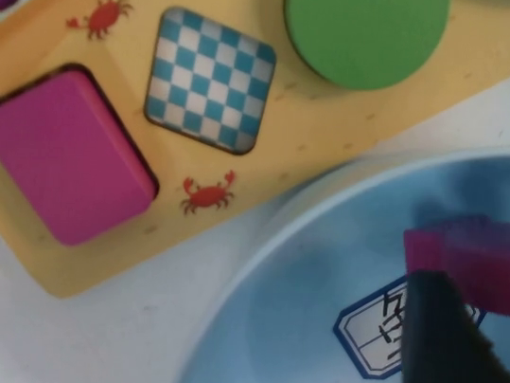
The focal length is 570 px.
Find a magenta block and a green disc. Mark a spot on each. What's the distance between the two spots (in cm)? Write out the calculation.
Magenta block: pixel (71, 154), depth ≈ 12.6 cm
Green disc: pixel (368, 16), depth ≈ 12.3 cm
Difference in the image plane ≈ 7.0 cm
Depth difference = 12.6 − 12.3 = 0.3 cm
Total distance = √(difference in the image plane² + depth difference²) = √(7.0² + 0.3²) = 7.0 cm
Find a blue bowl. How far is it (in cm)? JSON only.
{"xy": [285, 319], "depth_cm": 15.4}
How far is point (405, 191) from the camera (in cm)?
14.1
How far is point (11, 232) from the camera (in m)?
0.137
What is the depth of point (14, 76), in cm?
12.7
